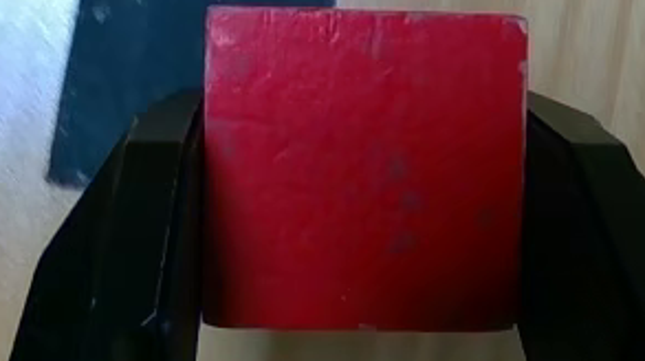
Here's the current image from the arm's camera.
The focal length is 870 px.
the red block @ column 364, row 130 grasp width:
42 mm.
